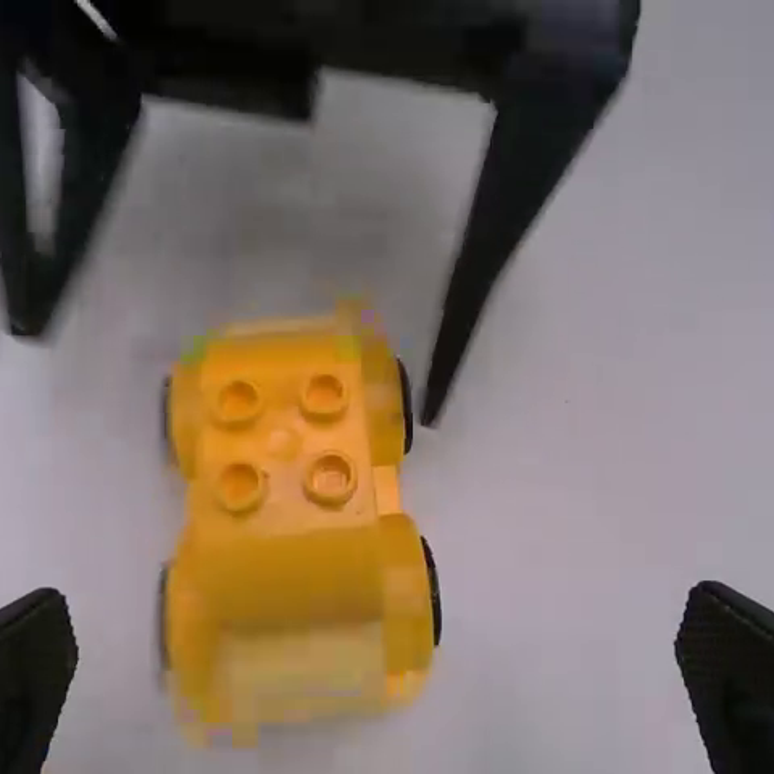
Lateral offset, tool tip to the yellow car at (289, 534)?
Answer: 1.7 centimeters left
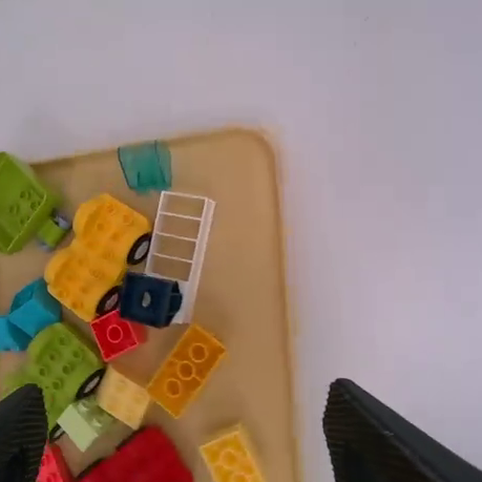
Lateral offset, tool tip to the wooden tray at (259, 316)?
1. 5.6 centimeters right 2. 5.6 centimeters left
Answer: 1
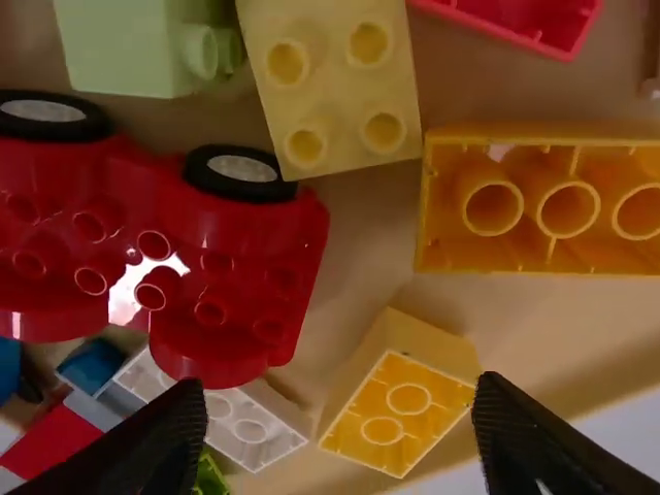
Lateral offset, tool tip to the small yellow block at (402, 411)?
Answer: 2.0 centimeters right
